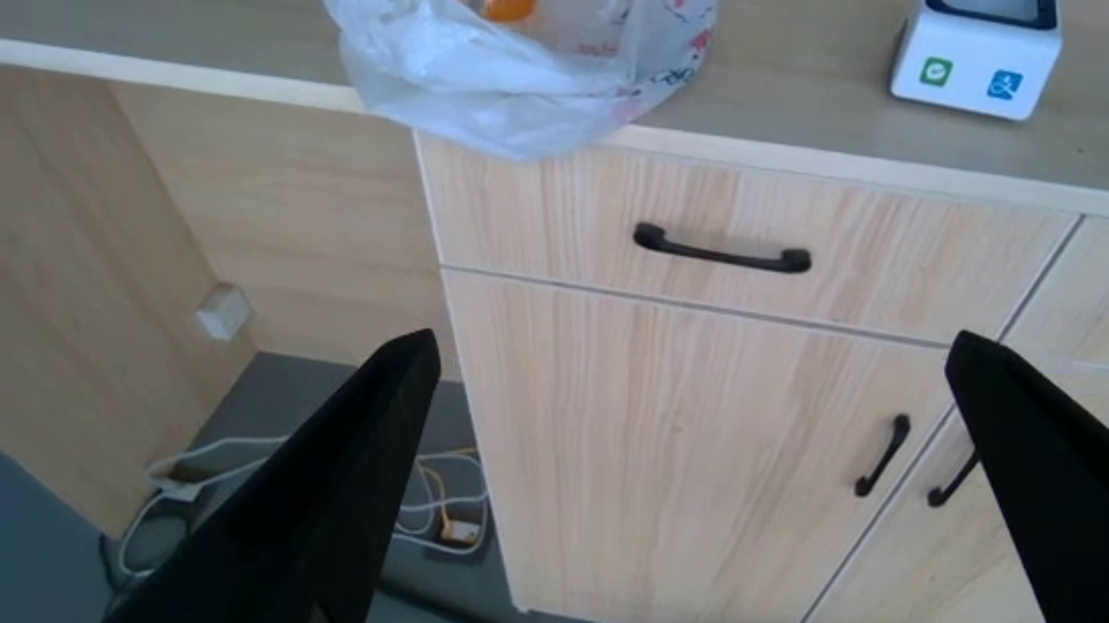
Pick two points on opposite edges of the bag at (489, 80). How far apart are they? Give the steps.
True span ≈ 19.8 cm
Opposite edges: (352, 80), (689, 80)
Span in pixels = 689 − 352 = 337 px
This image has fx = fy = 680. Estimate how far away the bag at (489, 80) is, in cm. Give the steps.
Distance from the camera = focal length × true span / span in pixels = 680 × 19.8 / 337 = 40.0 cm
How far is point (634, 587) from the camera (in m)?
0.945
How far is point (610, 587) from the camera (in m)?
0.958
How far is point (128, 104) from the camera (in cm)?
101.0
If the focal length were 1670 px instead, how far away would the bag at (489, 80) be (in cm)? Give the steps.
Distance from the camera = focal length × true span / span in pixels = 1670 × 19.8 / 337 = 98.1 cm
